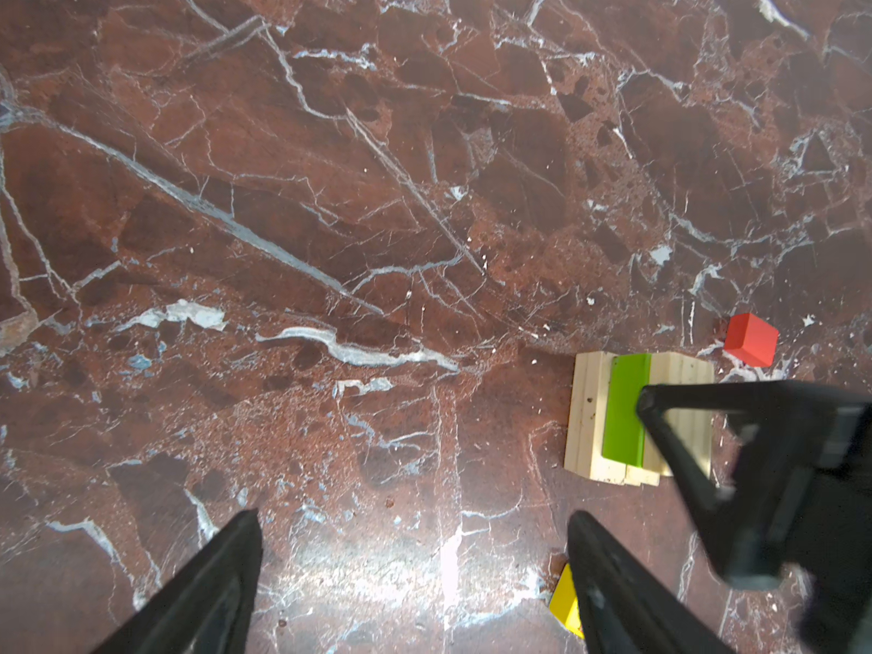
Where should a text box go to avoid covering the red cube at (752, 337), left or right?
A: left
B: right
A
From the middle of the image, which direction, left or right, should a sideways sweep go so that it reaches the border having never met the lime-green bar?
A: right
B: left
B
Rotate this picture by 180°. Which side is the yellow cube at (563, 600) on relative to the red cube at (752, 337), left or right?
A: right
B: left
A
